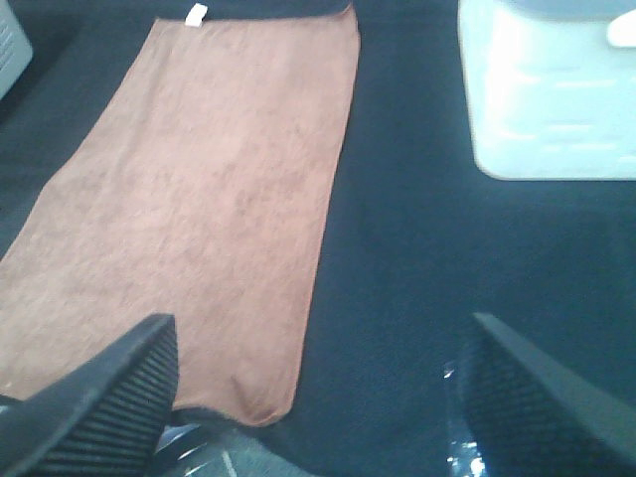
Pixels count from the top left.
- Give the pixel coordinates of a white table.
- This photo doesn't show any white table.
